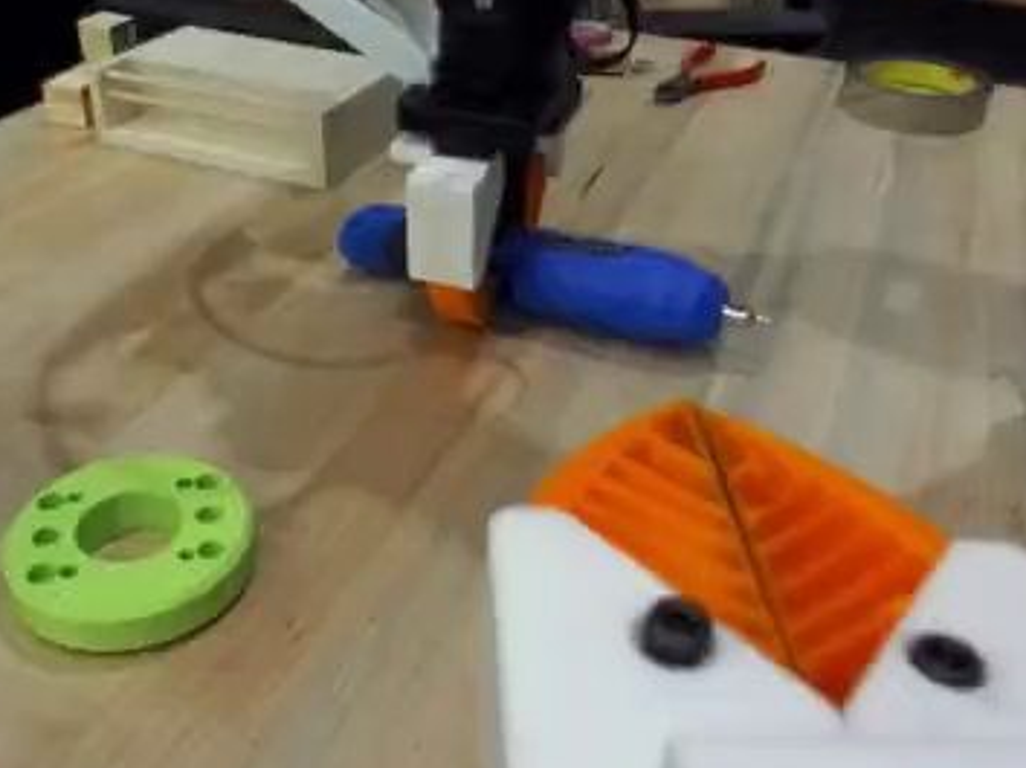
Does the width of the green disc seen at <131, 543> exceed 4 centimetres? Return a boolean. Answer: true
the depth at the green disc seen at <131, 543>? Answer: The camera is 39.9 centimetres from the green disc seen at <131, 543>.
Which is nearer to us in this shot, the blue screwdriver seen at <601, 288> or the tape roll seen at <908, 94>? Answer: the blue screwdriver
